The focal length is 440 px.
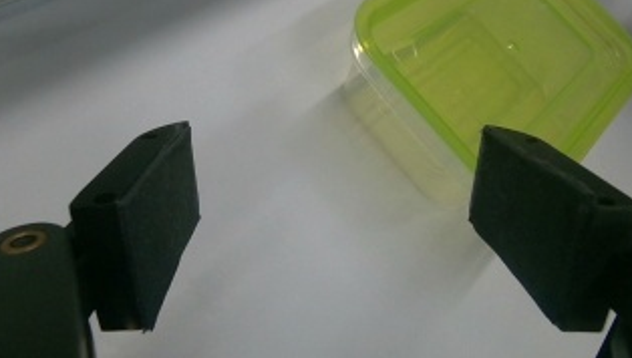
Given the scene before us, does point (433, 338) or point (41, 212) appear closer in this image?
point (41, 212)

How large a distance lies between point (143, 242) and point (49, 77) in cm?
13.6

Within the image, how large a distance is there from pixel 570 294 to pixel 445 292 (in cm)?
12.6

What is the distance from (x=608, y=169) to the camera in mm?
267

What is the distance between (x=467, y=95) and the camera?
233 millimetres

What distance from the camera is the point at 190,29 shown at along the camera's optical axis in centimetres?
20.7

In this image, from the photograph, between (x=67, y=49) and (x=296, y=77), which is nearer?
(x=67, y=49)

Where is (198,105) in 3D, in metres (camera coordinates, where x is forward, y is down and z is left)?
(0.193, -0.033, 0.053)

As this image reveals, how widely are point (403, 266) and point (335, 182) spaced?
4.9 cm

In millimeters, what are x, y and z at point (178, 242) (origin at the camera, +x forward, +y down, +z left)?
(94, 14, 30)

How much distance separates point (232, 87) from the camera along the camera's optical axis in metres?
0.202

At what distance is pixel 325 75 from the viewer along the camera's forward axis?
22.3 centimetres

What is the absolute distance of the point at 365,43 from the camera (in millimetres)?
171

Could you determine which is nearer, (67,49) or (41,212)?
(41,212)

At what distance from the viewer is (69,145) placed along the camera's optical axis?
168 millimetres

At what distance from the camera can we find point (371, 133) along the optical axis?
0.219 m

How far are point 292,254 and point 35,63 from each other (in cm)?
13.3

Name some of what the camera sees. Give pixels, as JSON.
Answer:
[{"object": "container", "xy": [498, 53]}]
